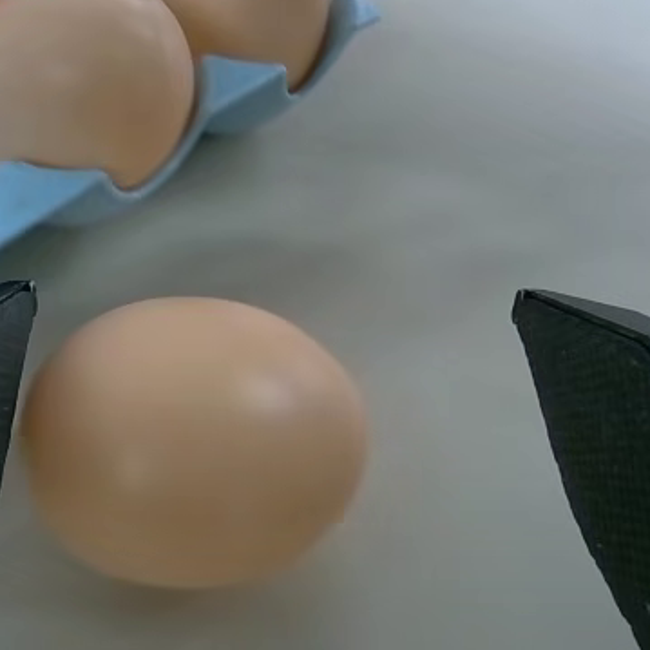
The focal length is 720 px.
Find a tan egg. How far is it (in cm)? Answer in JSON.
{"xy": [194, 430], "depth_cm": 8.9}
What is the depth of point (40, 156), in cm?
12.9
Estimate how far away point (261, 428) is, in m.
0.091
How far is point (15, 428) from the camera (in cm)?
11.8
